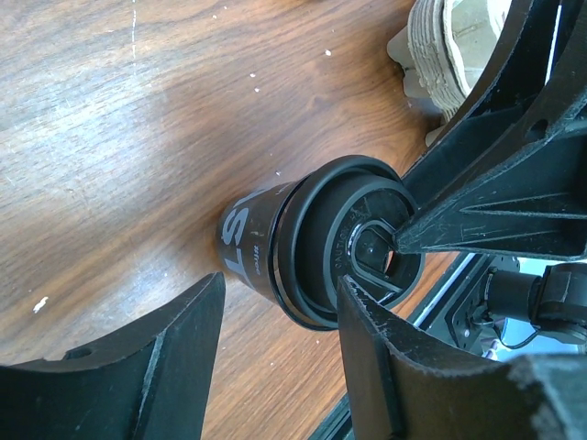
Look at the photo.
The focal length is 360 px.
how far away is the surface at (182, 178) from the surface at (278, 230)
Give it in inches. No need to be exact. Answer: 4in.
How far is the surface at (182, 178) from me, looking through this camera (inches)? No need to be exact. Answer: 9in.
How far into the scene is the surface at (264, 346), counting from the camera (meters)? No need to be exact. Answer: 0.28m.
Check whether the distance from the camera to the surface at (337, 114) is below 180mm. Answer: Nope.
